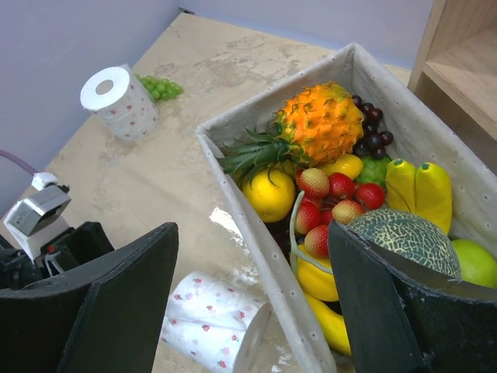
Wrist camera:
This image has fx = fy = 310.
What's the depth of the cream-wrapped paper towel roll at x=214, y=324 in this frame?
37.0 cm.
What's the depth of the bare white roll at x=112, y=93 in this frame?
57.6 cm.
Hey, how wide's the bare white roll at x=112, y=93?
10.6 cm.
